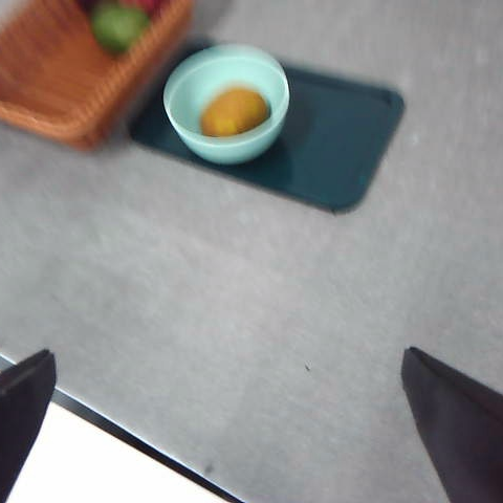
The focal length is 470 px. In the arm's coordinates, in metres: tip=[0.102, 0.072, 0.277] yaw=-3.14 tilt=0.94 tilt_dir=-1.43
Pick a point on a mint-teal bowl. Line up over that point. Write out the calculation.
Mint-teal bowl: pixel (221, 67)
Spot straight below the gripper: (294, 482)
Error right in the picture ≈ -0.046 m
Error up in the picture ≈ 0.380 m
Picture right, in the arm's axes = (cos(yaw), sin(yaw)) = (cos(-3.14), sin(-3.14)) = (-1.000, -0.002)
Picture up, in the arm's axes = (-sin(yaw), cos(yaw)) = (0.002, -1.000)
Move = error right × picture right + error up × picture up = -0.046 × (-1.000, -0.002) + 0.380 × (0.002, -1.000) = (0.047, -0.380) m
Goal = tip + move = (0.102, 0.072) + (0.047, -0.380) = (0.149, -0.308) m
Distance to move = √(0.047² + (-0.380)²) = 0.383 m
Lined up before moving (within 0.02 m)? 0.383 ≥ 0.02, so no
